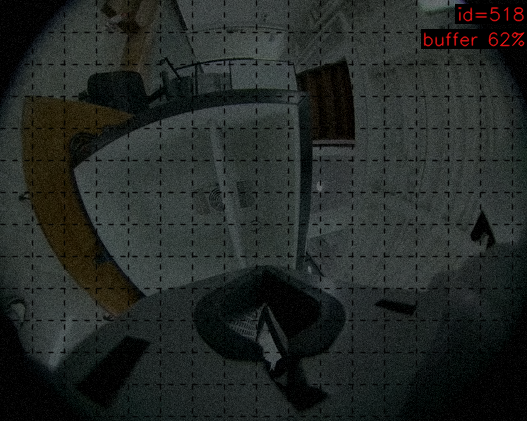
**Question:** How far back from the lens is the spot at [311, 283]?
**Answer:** The camera depth at the spot at [311, 283] is 2.8 inches.

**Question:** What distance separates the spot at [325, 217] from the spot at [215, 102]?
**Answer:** The direct distance between the spot at [325, 217] and the spot at [215, 102] works out to 63.5 inches.

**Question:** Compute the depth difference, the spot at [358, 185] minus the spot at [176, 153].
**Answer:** The spot at [358, 185] is more remote from the camera than the spot at [176, 153] by 45.1 inches.

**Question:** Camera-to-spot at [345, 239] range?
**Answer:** The camera is separated from the spot at [345, 239] by 70.8 inches.

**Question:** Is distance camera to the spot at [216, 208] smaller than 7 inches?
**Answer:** no

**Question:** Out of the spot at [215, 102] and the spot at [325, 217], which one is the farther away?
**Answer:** Comparing the spot at [215, 102] with the spot at [325, 217], the object at greater depth is the spot at [325, 217].

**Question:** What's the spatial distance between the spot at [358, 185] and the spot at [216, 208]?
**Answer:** A straight line from the spot at [358, 185] to the spot at [216, 208] would be 70.9 inches long.

